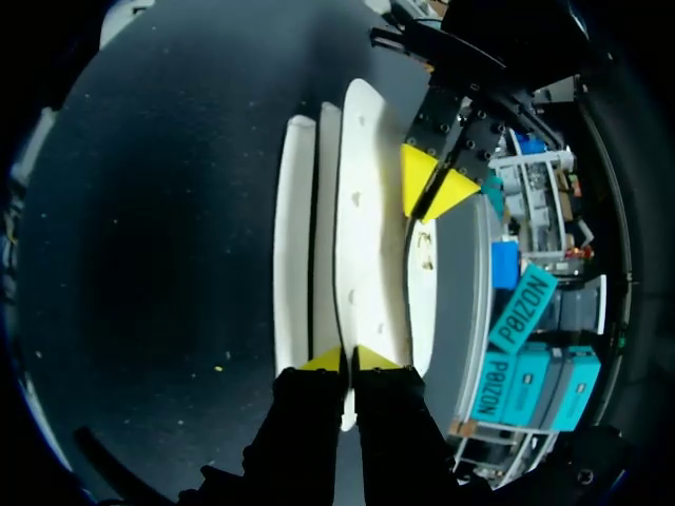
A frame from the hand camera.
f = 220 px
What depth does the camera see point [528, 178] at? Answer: 1.855 m
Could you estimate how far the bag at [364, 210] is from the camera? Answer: 0.110 m
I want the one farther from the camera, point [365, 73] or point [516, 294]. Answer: point [516, 294]
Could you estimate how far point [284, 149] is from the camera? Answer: 0.132 m
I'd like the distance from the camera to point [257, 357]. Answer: 0.118 m
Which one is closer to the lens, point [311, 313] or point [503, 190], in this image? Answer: point [311, 313]
